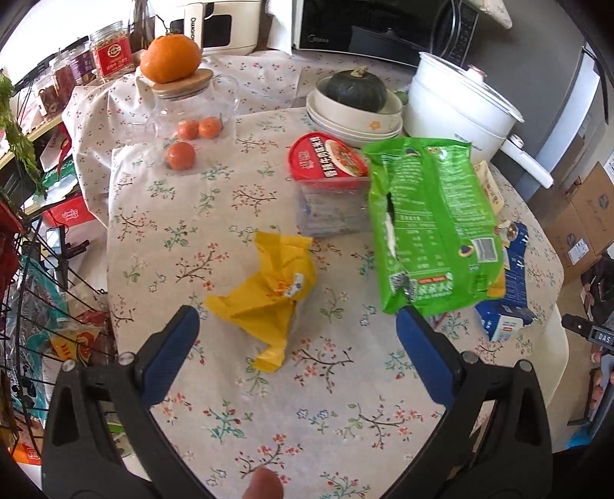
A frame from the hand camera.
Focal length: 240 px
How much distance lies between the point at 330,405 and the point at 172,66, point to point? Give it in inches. roughly 15.5 in
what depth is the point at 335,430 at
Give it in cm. roughly 15.5 cm
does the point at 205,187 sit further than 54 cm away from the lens nope
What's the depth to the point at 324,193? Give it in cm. roughly 24.0 cm
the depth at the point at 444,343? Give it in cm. roughly 7.1 cm
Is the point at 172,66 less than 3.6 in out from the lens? nope
